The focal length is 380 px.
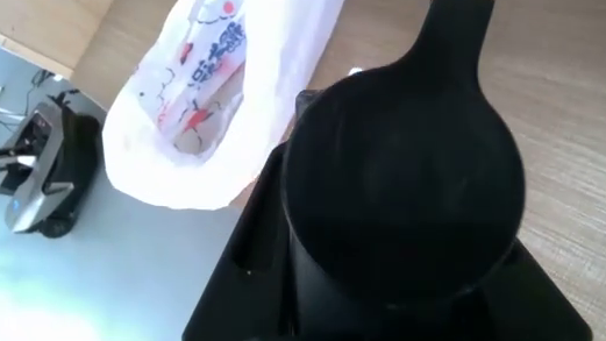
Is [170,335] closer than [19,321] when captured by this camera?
Yes

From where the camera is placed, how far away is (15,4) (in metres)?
0.669

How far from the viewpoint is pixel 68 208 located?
187.8 cm

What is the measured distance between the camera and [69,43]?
2.443ft

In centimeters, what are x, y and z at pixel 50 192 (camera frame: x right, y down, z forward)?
(-113.1, 10.0, 175.9)

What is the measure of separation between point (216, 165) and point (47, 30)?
0.557 meters

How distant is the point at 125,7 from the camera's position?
73.6cm

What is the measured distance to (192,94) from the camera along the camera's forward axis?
499mm

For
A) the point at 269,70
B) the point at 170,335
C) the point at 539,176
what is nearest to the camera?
the point at 539,176

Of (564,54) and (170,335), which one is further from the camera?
(170,335)

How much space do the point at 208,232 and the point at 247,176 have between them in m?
1.101

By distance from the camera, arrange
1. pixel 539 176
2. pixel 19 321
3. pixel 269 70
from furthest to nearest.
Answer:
pixel 19 321 → pixel 269 70 → pixel 539 176

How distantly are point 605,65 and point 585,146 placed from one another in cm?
6.8

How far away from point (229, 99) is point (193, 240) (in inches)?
42.89

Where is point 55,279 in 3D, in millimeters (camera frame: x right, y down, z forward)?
(-1230, 546, 1943)

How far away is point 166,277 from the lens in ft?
4.958

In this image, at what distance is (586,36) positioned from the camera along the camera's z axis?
296 millimetres

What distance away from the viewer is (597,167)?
0.887 feet

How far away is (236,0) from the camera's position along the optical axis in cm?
48.0

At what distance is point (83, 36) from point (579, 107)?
0.824 m

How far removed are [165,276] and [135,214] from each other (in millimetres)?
358

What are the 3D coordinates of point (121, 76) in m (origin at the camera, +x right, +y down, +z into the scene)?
(-0.311, -0.163, 0.671)

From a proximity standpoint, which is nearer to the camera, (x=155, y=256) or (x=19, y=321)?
(x=155, y=256)
